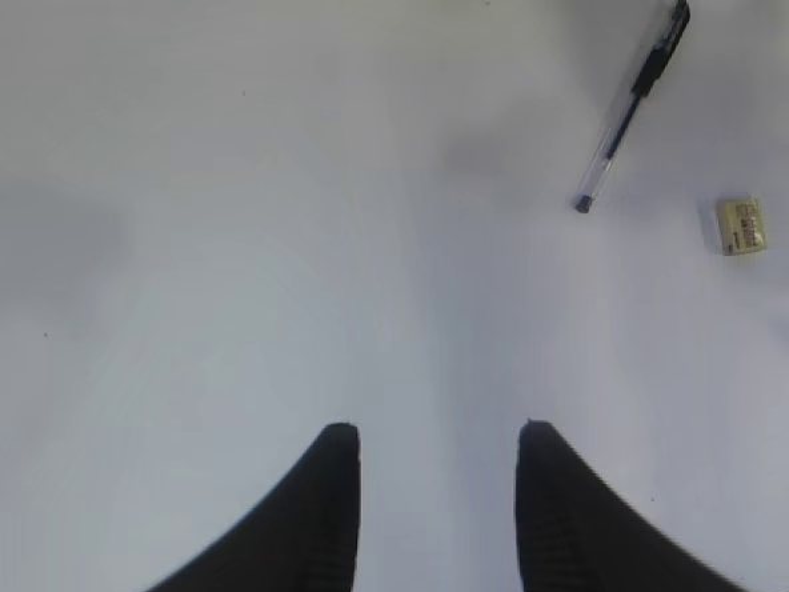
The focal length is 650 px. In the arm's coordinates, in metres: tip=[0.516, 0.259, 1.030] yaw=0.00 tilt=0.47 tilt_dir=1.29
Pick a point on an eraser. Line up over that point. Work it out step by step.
Eraser: at (743, 224)
Going straight down, the gripper lands at: (369, 389)
Error right in the image ~ 0.222 m
Error up in the image ~ 0.099 m
Image right, in the arm's axes = (cos(yaw), sin(yaw)) = (cos(0.00), sin(0.00)) = (1.000, 0.000)
Image up, in the arm's axes = (-sin(yaw), cos(yaw)) = (0.000, 1.000)
Move = error right * image right + error up * image up = 0.222 * (1.000, 0.000) + 0.099 * (0.000, 1.000) = (0.222, 0.099) m
New position = tip + move = (0.516, 0.259) + (0.222, 0.099) = (0.738, 0.358) m
Length of the move = sqrt(0.222**2 + 0.099**2) = 0.243 m
Lined up before moving (within 0.02 m)? 0.243 >= 0.02, so no
